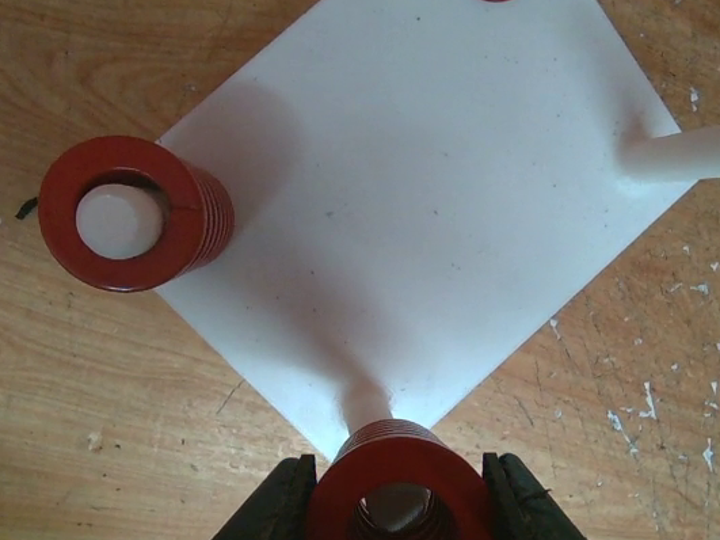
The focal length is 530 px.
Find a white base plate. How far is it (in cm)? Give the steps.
Pixel: (412, 152)
Endpoints: (218, 352), (599, 9)
Span in pixels = √((599 - 218)² + (352 - 9)²) = 513 px
True span ≈ 16.2 cm
Depth = focal length · true span / span in pixels = 530 · 16.2 / 513 = 16.7 cm
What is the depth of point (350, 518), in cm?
8.2
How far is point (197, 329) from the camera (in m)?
0.165
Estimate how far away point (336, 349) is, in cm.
17.0
